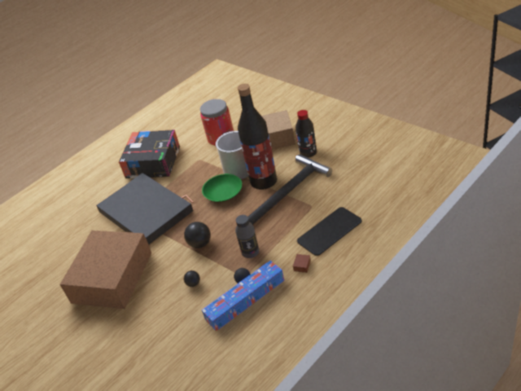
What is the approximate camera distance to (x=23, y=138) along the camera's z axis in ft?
12.395

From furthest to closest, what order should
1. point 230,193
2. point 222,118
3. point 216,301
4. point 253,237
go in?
point 222,118 > point 230,193 > point 253,237 > point 216,301

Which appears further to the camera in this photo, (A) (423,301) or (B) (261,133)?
(B) (261,133)

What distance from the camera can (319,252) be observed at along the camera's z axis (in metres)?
1.464

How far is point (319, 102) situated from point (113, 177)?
0.668 m

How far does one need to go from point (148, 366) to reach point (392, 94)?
2.539 metres

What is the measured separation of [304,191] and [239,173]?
0.629 feet

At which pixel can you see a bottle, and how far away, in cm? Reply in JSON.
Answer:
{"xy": [256, 142], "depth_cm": 157.2}

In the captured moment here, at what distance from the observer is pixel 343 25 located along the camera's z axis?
414.9cm

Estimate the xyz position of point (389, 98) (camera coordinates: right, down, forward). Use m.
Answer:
(0.712, -0.533, 3.441)

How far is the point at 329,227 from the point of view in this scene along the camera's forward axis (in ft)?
4.979

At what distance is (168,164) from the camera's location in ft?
5.833

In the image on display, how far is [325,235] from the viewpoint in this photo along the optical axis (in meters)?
1.500

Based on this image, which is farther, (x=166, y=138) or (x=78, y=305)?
(x=166, y=138)

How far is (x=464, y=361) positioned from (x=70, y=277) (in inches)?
41.45

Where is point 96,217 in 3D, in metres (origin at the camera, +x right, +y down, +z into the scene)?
(-0.449, 0.061, 1.705)

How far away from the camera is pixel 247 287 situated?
1383mm

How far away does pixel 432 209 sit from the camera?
1516 mm

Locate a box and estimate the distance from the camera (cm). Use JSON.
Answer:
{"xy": [242, 295], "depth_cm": 136.8}
